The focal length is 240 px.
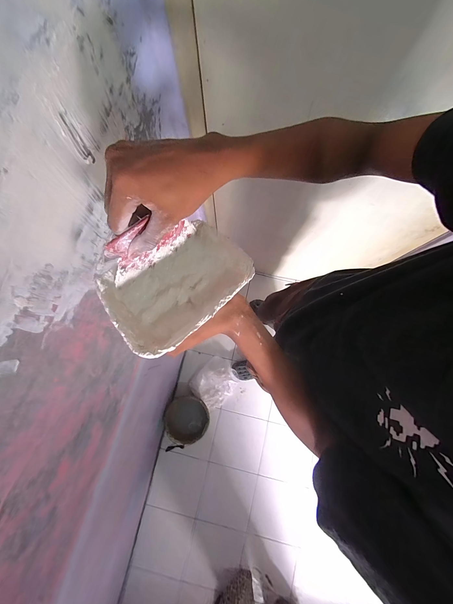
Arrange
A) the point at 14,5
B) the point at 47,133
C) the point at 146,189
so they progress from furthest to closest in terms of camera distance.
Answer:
the point at 47,133 > the point at 14,5 > the point at 146,189

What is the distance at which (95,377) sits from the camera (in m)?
0.53

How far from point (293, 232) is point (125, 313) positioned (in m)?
0.92

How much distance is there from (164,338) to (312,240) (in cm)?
94.1

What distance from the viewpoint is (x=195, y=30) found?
41.8 cm

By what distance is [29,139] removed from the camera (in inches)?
10.83

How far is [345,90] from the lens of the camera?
1.558ft

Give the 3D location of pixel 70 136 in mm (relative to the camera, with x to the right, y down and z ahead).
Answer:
(-209, -222, 323)

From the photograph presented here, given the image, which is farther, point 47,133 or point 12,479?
point 12,479

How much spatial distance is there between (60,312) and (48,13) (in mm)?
359

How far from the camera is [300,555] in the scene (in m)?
1.35

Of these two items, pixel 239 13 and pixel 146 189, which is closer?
pixel 146 189

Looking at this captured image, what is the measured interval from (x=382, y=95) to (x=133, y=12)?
47.0 cm

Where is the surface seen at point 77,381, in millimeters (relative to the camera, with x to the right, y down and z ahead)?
(-286, 153, 470)

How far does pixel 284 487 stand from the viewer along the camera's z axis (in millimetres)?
1403

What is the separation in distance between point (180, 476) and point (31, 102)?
1703 millimetres

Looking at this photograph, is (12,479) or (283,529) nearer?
(12,479)

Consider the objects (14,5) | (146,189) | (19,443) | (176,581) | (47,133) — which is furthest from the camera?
(176,581)

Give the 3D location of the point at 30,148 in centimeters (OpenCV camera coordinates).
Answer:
(-22.5, -17.8, 28.0)

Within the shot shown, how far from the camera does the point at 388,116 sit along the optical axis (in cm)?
50.5

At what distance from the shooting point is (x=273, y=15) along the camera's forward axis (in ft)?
1.27

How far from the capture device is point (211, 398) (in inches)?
57.59

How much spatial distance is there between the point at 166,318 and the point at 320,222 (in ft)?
2.67
